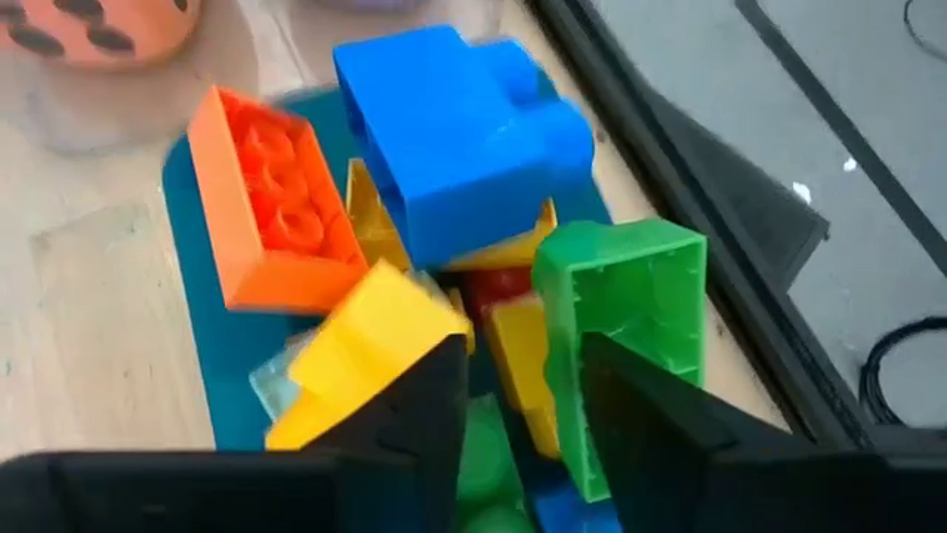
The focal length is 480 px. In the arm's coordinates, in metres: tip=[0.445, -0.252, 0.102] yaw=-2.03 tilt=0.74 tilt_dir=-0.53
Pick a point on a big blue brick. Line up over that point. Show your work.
Big blue brick: at (452, 133)
Going straight down, the gripper lands at: (505, 375)
Offset right in the image ≈ -0.017 m
Offset up in the image ≈ 0.053 m
Image right, in the arm's axes = (cos(yaw), sin(yaw)) = (cos(-2.03), sin(-2.03)) = (-0.443, -0.896)
Image up, in the arm's axes = (-sin(yaw), cos(yaw)) = (0.896, -0.443)
Move = offset right × image right + offset up × image up = -0.017 × (-0.443, -0.896) + 0.053 × (0.896, -0.443) = (0.055, -0.008) m
Target = tip + move = (0.445, -0.252) + (0.055, -0.008) = (0.500, -0.260) m
Distance to move = √(0.055² + (-0.008)²) = 0.056 m
Lined up before the move (within 0.02 m)? 0.056 ≥ 0.02, so no
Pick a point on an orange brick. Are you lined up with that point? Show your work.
Orange brick: at (274, 200)
Going straight down, the gripper lands at: (505, 375)
Offset right in the image ≈ -0.063 m
Offset up in the image ≈ 0.040 m
Image right, in the arm's axes = (cos(yaw), sin(yaw)) = (cos(-2.03), sin(-2.03)) = (-0.443, -0.896)
Image up, in the arm's axes = (-sin(yaw), cos(yaw)) = (0.896, -0.443)
Move = offset right × image right + offset up × image up = -0.063 × (-0.443, -0.896) + 0.040 × (0.896, -0.443) = (0.064, 0.039) m
Target = tip + move = (0.445, -0.252) + (0.064, 0.039) = (0.509, -0.213) m
Distance to move = √(0.064² + 0.039²) = 0.075 m
Lined up (within 0.02 m)? 0.075 ≥ 0.02, so no
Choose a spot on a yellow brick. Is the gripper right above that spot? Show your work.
Yellow brick: at (363, 348)
Going straight down, the gripper lands at: (505, 375)
Offset right in the image ≈ -0.038 m
Offset up in the image ≈ 0.002 m
Image right, in the arm's axes = (cos(yaw), sin(yaw)) = (cos(-2.03), sin(-2.03)) = (-0.443, -0.896)
Image up, in the arm's axes = (-sin(yaw), cos(yaw)) = (0.896, -0.443)
Move = offset right × image right + offset up × image up = -0.038 × (-0.443, -0.896) + 0.002 × (0.896, -0.443) = (0.019, 0.033) m
Target = tip + move = (0.445, -0.252) + (0.019, 0.033) = (0.464, -0.219) m
Distance to move = √(0.019² + 0.033²) = 0.038 m
Lined up (within 0.02 m)? 0.038 ≥ 0.02, so no
